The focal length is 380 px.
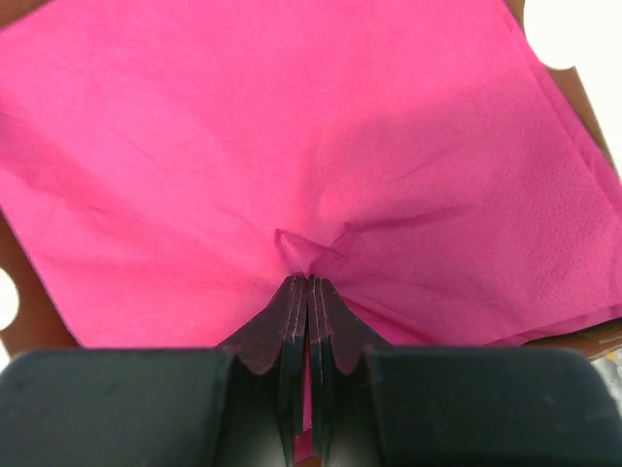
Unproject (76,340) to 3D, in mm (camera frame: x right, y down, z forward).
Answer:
(-89, 41, 145)

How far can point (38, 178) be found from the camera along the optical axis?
0.469ft

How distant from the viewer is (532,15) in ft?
0.446

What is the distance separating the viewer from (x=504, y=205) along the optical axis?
0.439 ft

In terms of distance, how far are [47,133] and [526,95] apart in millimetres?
175

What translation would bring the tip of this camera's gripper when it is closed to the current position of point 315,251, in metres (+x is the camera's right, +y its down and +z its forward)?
(0.005, -0.012, -0.012)

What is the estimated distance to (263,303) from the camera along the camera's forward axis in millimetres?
139

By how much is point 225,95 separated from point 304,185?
0.143 feet

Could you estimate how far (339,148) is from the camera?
135 millimetres

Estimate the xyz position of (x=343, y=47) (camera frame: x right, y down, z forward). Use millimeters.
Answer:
(12, -66, 136)

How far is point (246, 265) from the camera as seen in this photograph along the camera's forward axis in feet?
0.451

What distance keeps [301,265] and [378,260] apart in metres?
0.027

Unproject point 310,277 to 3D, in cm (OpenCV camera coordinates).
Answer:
(0.1, 1.6, 13.7)

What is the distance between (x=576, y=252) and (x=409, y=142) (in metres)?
0.069

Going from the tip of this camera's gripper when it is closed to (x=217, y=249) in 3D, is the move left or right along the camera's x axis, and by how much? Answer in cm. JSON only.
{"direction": "left", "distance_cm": 3.0}

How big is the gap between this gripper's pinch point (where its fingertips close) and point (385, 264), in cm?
3.3

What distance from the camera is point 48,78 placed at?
143 millimetres

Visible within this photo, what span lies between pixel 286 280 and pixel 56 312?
90 millimetres

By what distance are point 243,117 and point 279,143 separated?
1.6 cm

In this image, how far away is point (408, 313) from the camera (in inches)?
5.40

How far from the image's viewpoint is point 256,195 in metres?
0.138

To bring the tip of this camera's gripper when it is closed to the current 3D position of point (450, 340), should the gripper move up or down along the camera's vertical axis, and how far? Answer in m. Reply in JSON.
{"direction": "down", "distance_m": 0.020}
